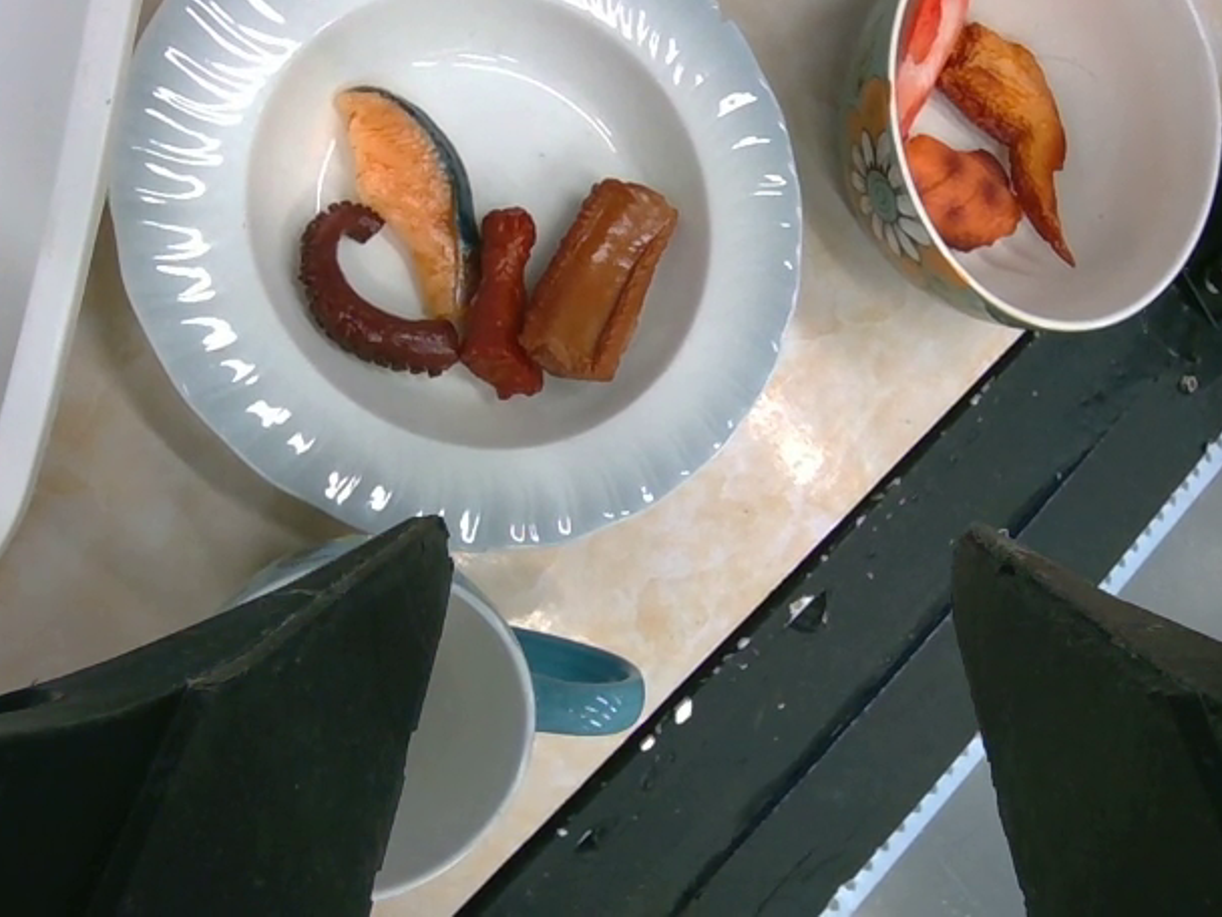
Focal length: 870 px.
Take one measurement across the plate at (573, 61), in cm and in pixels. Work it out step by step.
Real size ≈ 20.6 cm
Edges: (119, 251), (798, 251)
Apparent size = 798 − 119 = 679 px
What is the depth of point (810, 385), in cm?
35.8
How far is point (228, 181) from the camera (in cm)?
24.8
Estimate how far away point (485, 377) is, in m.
0.286
